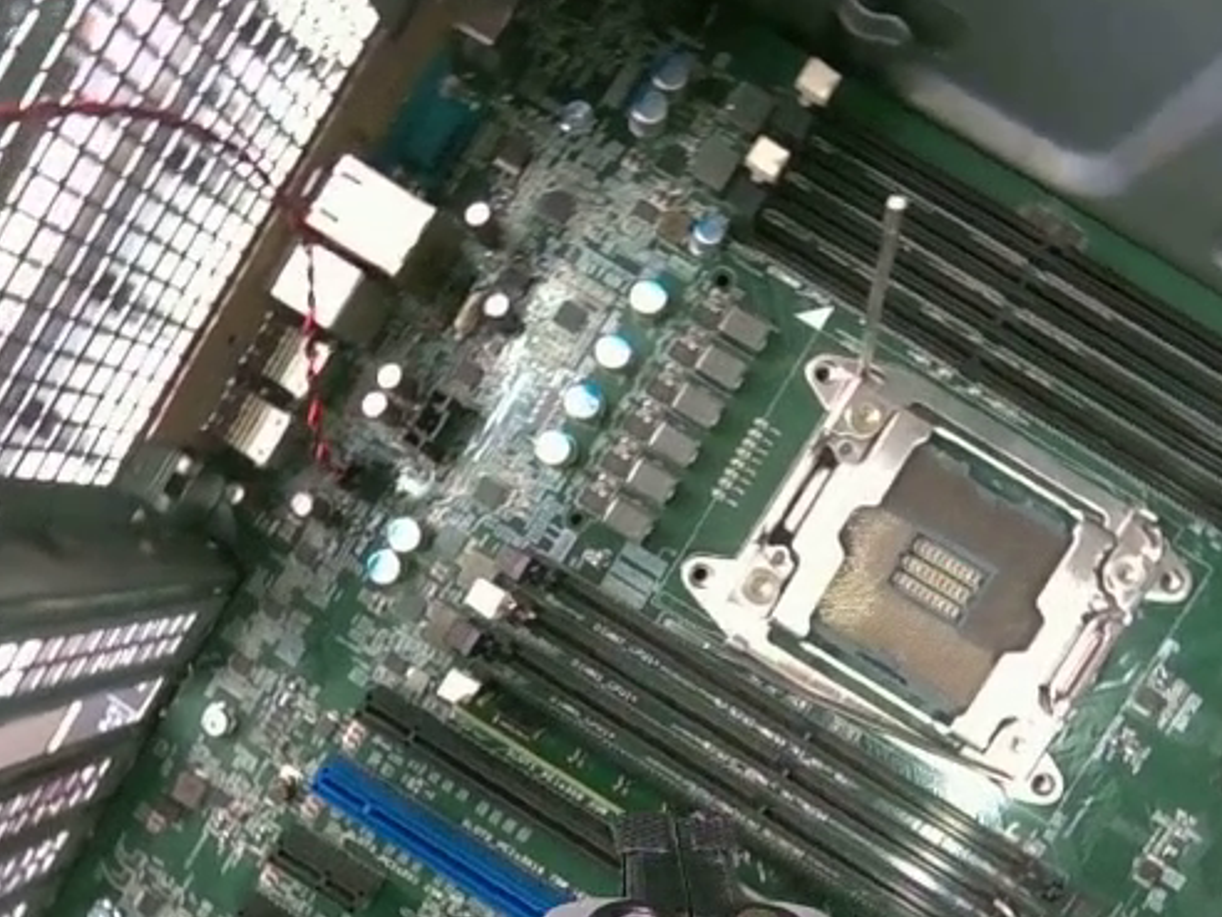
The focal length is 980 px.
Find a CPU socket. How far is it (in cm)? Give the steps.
Pixel: (932, 580)
Opposite edges: (779, 488), (1096, 674)
Size in pixels = √((1096 − 779)² + (674 − 488)²) = 368 px
Physical size ≈ 8.5 cm
Depth = focal length × physical size ÷ size in pixels = 980 × 8.5 ÷ 368 = 22.6 cm
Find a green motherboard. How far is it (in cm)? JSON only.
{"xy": [1215, 866], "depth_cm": 23.0}
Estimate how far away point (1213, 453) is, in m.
0.23
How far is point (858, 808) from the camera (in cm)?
23.3
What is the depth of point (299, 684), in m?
0.24
